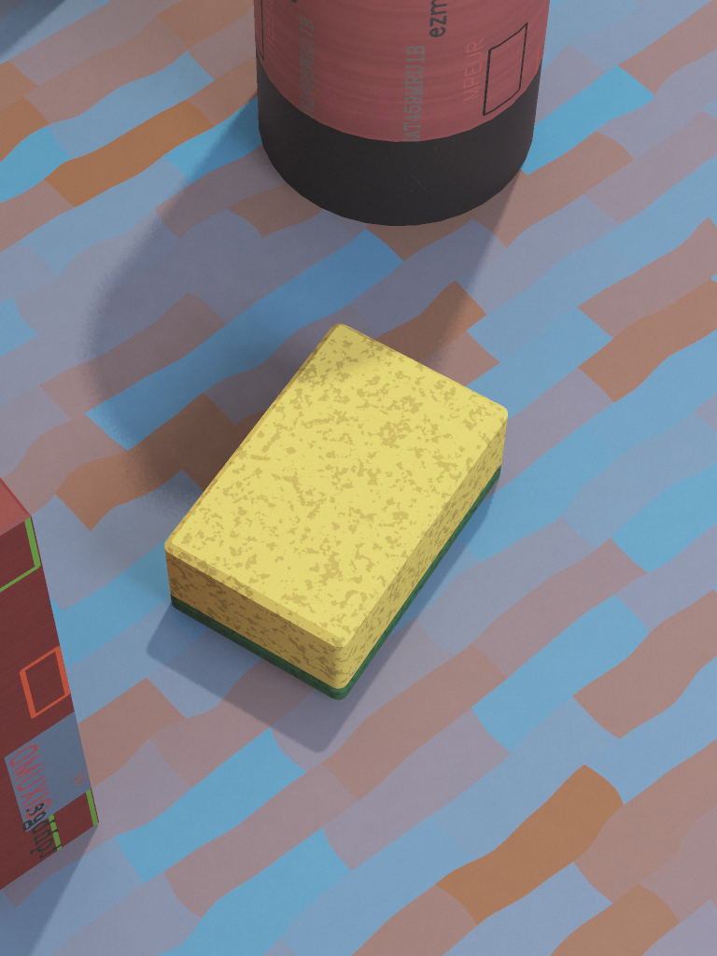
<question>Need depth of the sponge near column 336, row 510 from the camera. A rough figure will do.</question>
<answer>592 mm</answer>
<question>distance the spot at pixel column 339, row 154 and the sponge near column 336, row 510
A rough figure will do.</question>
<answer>126 mm</answer>
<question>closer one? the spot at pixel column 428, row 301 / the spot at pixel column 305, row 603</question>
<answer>the spot at pixel column 305, row 603</answer>
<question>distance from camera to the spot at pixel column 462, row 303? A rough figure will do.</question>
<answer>670 mm</answer>
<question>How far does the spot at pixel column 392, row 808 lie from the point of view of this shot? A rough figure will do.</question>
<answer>584 mm</answer>
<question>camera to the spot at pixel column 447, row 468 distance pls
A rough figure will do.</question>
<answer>599 mm</answer>
